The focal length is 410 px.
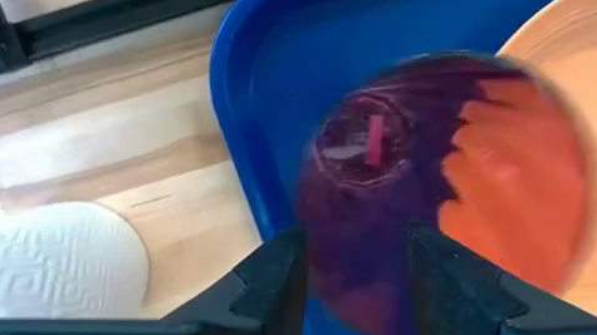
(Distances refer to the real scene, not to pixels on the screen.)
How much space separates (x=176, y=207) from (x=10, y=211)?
107mm

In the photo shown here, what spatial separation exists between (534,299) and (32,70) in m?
0.295

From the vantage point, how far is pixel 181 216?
280 millimetres

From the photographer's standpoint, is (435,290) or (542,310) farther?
(435,290)

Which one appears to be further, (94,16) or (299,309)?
(94,16)

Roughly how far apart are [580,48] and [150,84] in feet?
0.890

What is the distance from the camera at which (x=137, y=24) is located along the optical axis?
249 millimetres

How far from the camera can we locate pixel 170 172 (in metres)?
0.273

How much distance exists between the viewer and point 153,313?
29.3 centimetres

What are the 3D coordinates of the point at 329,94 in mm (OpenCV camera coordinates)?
(21, -47, 264)

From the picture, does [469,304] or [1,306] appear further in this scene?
[1,306]

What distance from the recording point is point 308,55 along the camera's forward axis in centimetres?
25.9

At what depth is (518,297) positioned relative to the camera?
6.3cm

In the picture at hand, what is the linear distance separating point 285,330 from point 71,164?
249 mm

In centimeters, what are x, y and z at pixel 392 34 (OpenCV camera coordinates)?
(6.0, -8.5, 25.6)

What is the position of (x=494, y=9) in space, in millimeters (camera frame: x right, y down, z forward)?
(126, -101, 252)

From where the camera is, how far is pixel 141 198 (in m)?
0.277

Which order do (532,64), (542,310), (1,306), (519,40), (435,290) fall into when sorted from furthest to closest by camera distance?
(532,64), (519,40), (1,306), (435,290), (542,310)

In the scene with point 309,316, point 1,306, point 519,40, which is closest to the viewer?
point 1,306

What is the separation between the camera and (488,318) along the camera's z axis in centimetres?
6.0

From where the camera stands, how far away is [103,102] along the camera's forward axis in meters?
0.265

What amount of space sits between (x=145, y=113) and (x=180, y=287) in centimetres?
12.3

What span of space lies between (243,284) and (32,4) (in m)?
0.254
